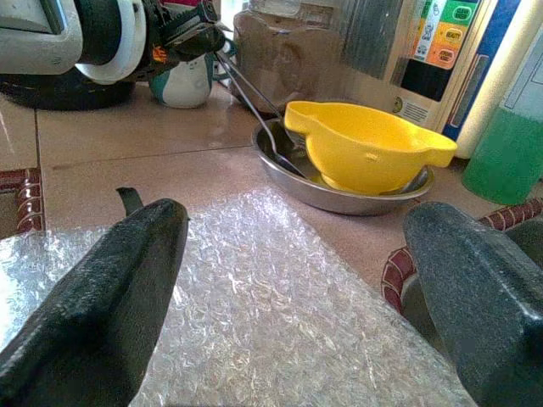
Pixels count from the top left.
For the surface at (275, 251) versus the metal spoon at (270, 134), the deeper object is the metal spoon at (270, 134).
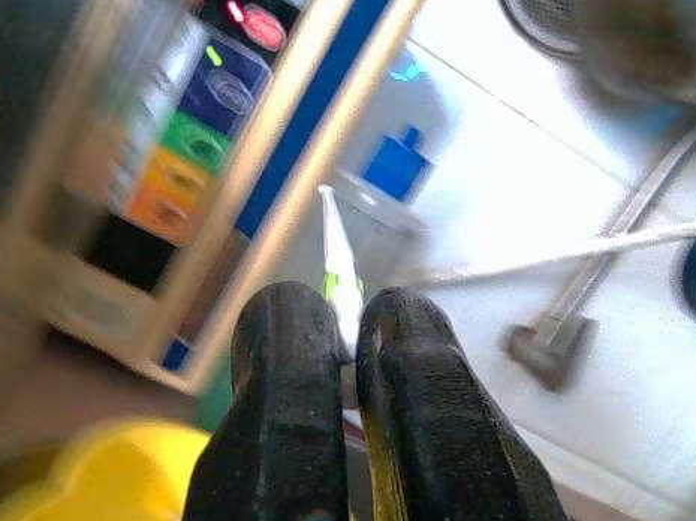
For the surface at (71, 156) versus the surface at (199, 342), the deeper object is the surface at (199, 342).
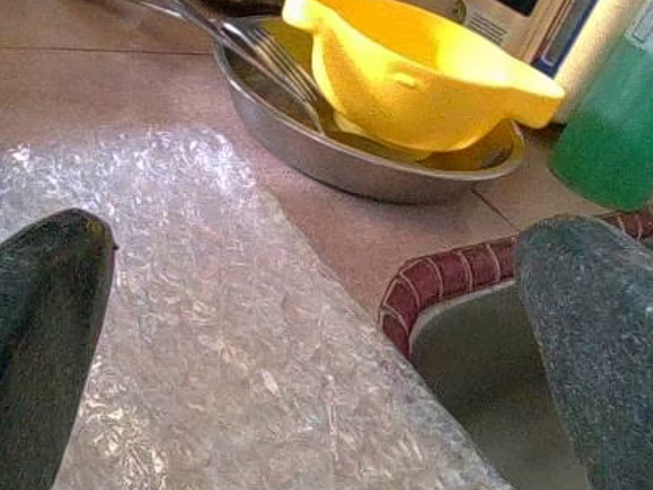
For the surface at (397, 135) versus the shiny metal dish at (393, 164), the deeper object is the surface at (397, 135).
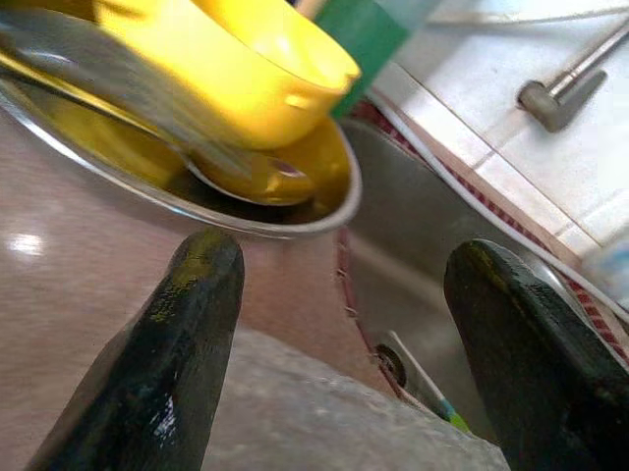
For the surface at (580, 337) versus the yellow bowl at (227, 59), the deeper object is the yellow bowl at (227, 59).
